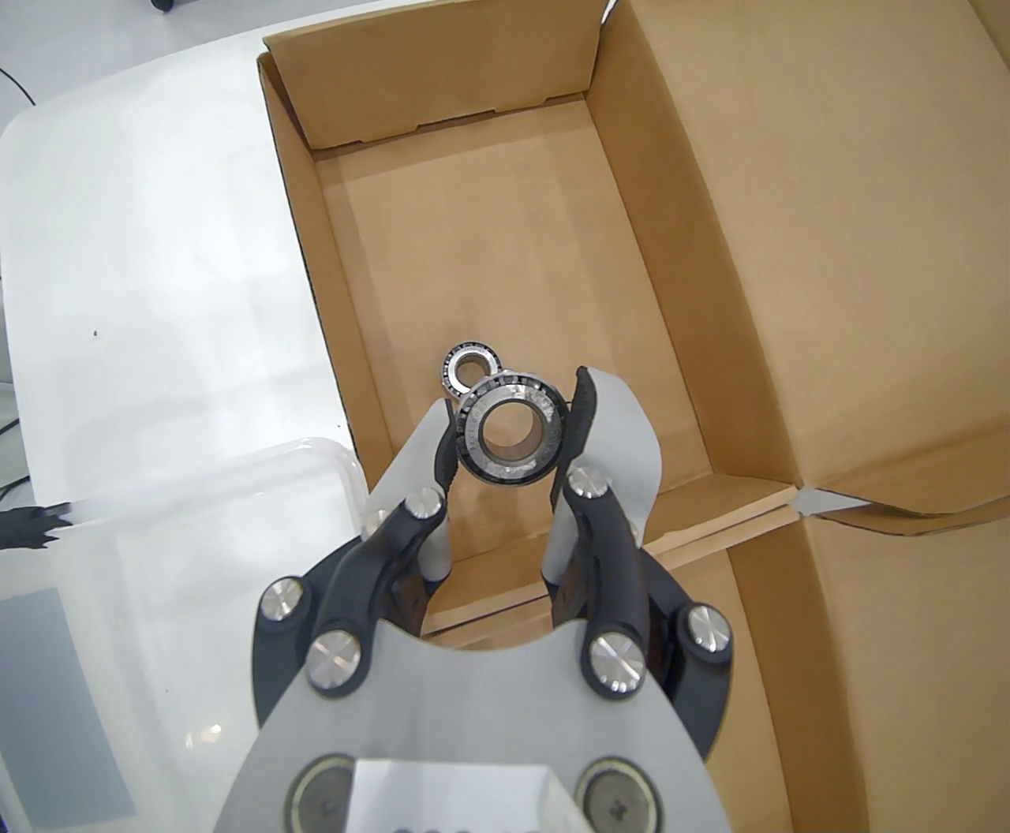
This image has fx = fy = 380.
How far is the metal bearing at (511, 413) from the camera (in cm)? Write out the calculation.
Physical span ≈ 3.6 cm
Edges: (499, 484), (519, 373)
Apparent span = √((519 - 499)² + (484 - 373)²) = 113 px
Distance = focal length × physical span / apparent span = 380 × 3.6 / 113 = 12.1 cm
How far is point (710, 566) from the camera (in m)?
0.241
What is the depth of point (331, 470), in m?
0.235
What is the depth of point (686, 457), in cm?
24.5
